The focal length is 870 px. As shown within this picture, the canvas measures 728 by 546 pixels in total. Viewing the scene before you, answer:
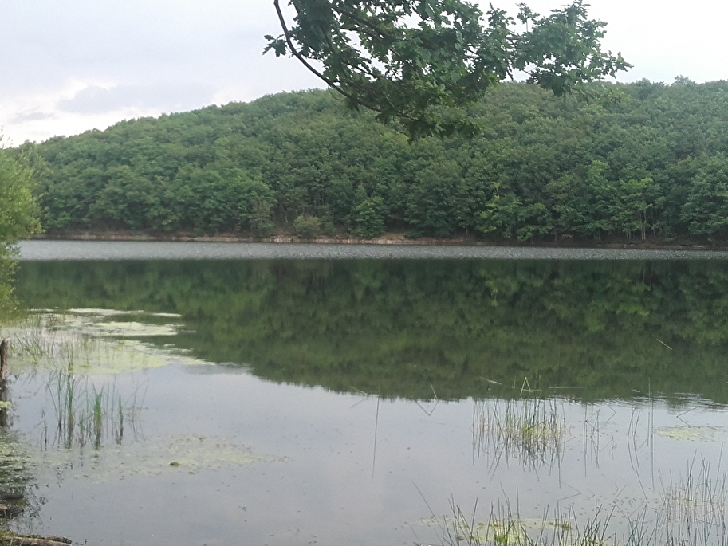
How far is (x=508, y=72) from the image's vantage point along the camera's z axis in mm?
7381

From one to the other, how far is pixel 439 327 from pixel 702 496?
15.0 meters

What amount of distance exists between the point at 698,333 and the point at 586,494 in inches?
610

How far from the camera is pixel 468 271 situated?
166 ft

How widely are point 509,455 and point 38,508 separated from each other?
6064 millimetres

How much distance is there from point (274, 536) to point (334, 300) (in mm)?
23474

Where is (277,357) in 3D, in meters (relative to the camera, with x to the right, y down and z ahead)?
(-1.98, 1.92, 19.73)

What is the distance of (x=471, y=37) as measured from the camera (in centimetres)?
722

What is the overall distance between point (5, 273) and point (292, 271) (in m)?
28.4

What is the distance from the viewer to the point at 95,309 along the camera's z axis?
91.4 ft

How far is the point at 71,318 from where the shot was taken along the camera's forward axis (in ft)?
81.7

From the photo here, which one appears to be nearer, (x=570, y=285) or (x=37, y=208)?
(x=37, y=208)

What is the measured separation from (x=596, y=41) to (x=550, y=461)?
6.02 m

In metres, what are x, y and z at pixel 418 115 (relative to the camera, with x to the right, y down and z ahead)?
(0.47, -1.38, 7.75)

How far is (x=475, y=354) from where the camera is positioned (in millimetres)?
20395

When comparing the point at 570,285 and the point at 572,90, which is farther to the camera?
the point at 570,285

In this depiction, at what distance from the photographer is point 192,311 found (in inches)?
1101

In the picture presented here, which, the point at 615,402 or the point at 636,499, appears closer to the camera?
the point at 636,499

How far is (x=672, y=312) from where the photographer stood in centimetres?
2923

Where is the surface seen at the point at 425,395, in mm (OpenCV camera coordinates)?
(1071, 2172, 15605)

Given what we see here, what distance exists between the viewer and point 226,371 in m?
17.6

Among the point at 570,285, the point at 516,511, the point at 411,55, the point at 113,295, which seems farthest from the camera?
the point at 570,285

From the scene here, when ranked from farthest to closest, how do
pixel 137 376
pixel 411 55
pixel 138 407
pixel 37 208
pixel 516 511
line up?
1. pixel 37 208
2. pixel 137 376
3. pixel 138 407
4. pixel 516 511
5. pixel 411 55
